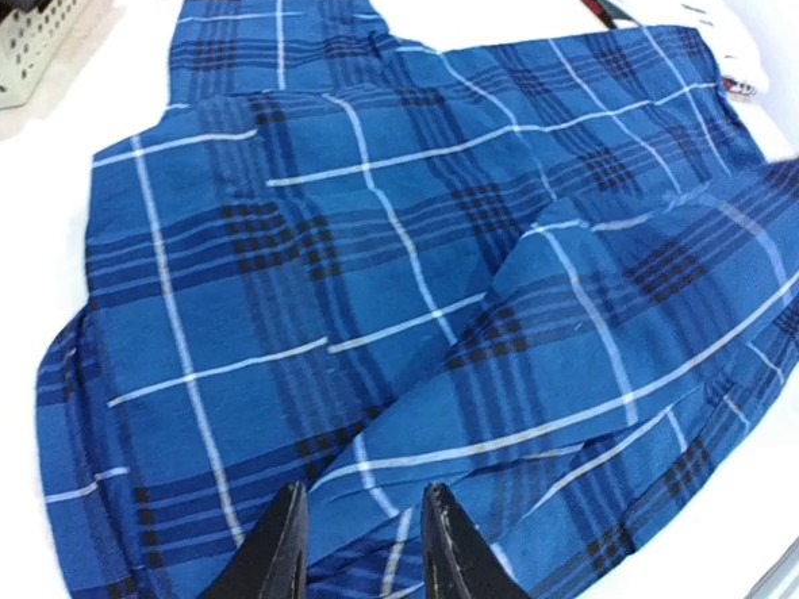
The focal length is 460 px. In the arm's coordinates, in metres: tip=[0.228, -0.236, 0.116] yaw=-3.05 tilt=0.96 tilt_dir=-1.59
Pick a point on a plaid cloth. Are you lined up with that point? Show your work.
Plaid cloth: pixel (391, 267)
Going straight down, the gripper lands at: (331, 505)
Error right in the image ~ 0.029 m
Error up in the image ~ 0.121 m
Image right, in the arm's axes = (cos(yaw), sin(yaw)) = (cos(-3.05), sin(-3.05)) = (-0.996, -0.091)
Image up, in the arm's axes = (-sin(yaw), cos(yaw)) = (0.091, -0.996)
Move = error right * image right + error up * image up = 0.029 * (-0.996, -0.091) + 0.121 * (0.091, -0.996) = (-0.018, -0.123) m
Goal = tip + move = (0.228, -0.236) + (-0.018, -0.123) = (0.210, -0.359) m
Length of the move = sqrt((-0.018)**2 + (-0.123)**2) = 0.124 m
Lined up (within 0.02 m)? 0.124 >= 0.02, so no
